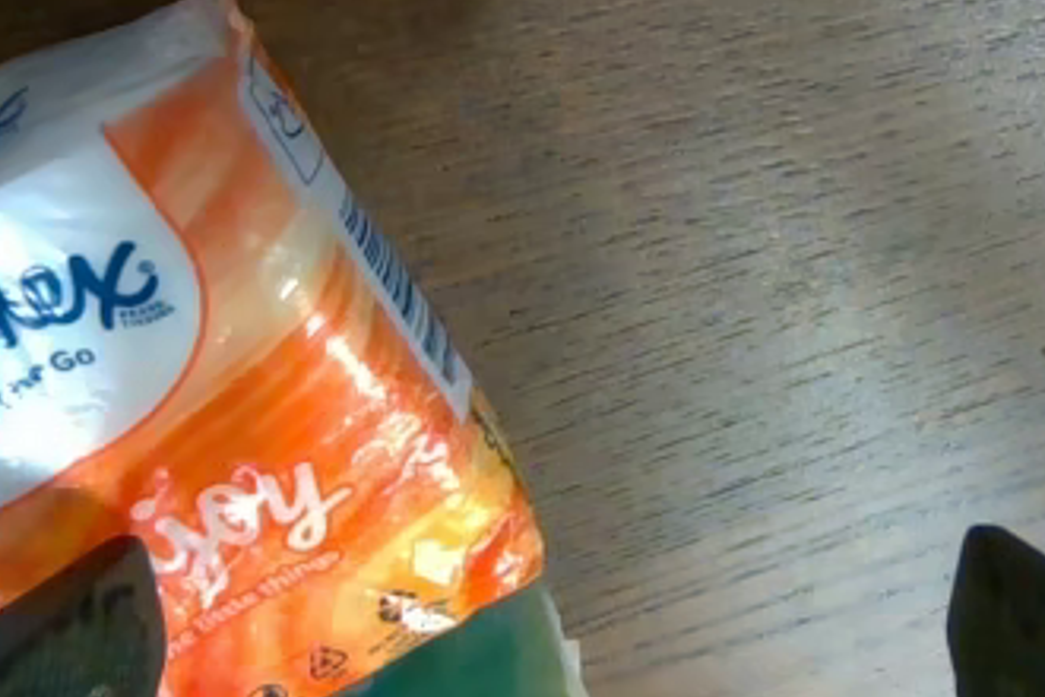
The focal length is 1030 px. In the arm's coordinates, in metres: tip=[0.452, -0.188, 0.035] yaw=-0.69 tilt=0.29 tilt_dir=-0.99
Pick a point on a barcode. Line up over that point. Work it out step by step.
Barcode: at (375, 248)
Going straight down, the gripper lands at: (502, 439)
Error right in the picture ≈ -0.011 m
Error up in the picture ≈ 0.026 m
Picture right, in the arm's axes = (cos(yaw), sin(yaw)) = (cos(-0.69), sin(-0.69)) = (0.771, -0.637)
Picture up, in the arm's axes = (-sin(yaw), cos(yaw)) = (0.637, 0.771)
Move = error right * picture right + error up * picture up = -0.011 * (0.771, -0.637) + 0.026 * (0.637, 0.771) = (0.008, 0.027) m
New position = tip + move = (0.452, -0.188) + (0.008, 0.027) = (0.460, -0.161) m
Length of the move = sqrt(0.008^2 + 0.027^2) = 0.028 m
Lined up to begin with (within 0.02 m)? 0.028 >= 0.02, so no
